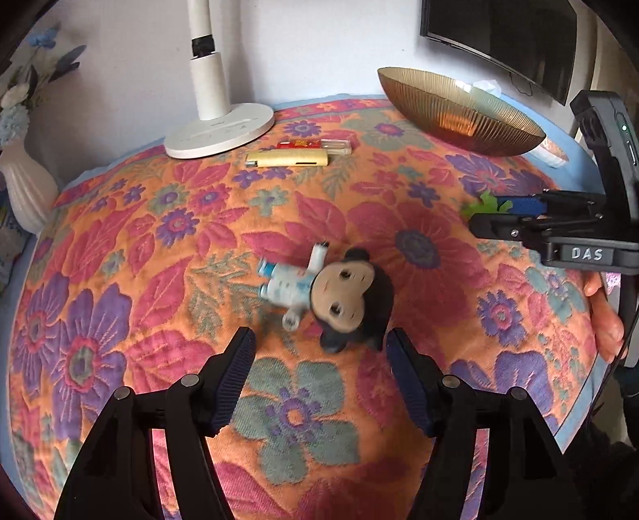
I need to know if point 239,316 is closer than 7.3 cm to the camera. No
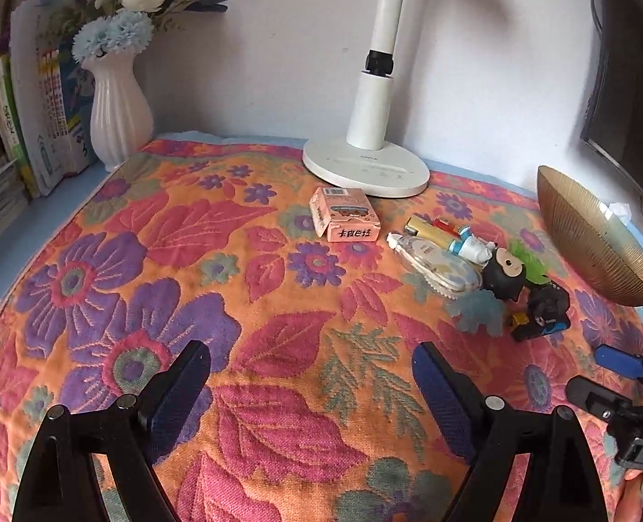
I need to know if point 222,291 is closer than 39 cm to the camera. Yes
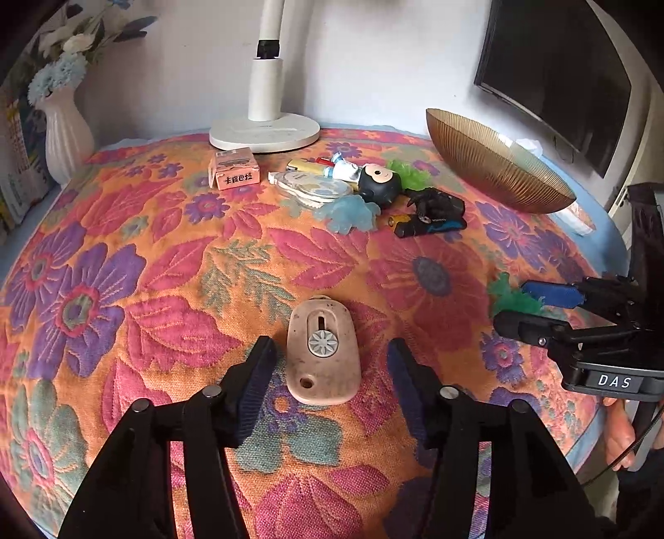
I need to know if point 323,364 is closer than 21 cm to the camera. Yes
